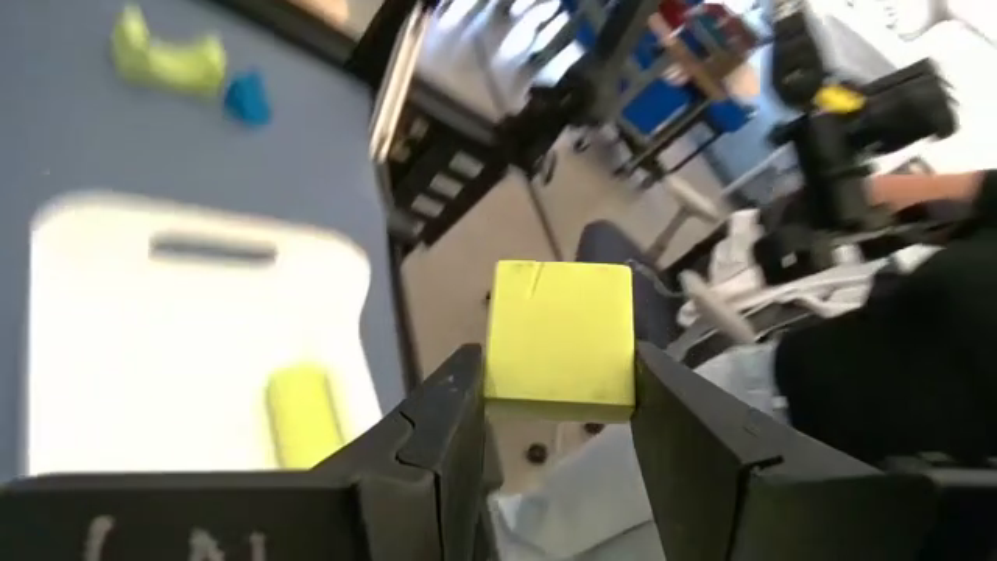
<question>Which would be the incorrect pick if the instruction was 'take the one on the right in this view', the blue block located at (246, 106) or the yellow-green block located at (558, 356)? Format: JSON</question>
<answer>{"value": "the blue block"}</answer>
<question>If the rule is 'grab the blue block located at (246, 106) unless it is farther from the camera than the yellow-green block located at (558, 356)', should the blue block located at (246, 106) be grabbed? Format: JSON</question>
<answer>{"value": "no"}</answer>
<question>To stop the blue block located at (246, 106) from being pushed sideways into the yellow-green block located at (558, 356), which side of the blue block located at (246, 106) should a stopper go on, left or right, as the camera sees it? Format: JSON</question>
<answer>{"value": "right"}</answer>
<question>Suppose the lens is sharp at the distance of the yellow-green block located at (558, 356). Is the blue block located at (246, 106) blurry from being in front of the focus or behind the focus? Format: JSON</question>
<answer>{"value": "behind the focus"}</answer>
